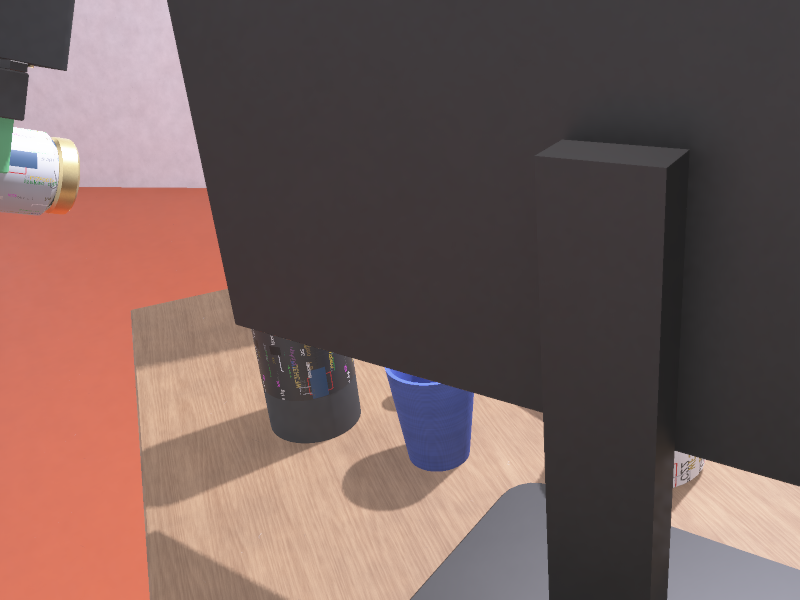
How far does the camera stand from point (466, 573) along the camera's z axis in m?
0.502

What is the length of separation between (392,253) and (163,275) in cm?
313.2

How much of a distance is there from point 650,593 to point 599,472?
0.223 feet

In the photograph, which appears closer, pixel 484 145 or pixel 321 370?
pixel 484 145

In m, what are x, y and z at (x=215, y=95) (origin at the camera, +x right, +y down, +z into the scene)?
(-0.107, -0.118, 0.479)

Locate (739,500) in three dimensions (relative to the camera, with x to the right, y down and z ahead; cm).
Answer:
(22.5, 13.3, 55.0)

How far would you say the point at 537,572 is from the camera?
49.7cm

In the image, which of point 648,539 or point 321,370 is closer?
point 648,539

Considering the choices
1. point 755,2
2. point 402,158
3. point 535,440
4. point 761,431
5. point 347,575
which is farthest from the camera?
point 535,440

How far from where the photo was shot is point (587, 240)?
0.341 meters

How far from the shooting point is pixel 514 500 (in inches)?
21.95

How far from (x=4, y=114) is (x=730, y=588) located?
0.539 meters

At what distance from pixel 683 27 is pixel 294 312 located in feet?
0.954

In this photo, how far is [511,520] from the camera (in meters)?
0.540

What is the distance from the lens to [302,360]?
2.057 ft

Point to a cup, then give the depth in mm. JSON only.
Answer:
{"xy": [432, 420], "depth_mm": 583}

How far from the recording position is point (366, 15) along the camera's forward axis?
393mm

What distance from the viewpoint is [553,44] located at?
13.52 inches
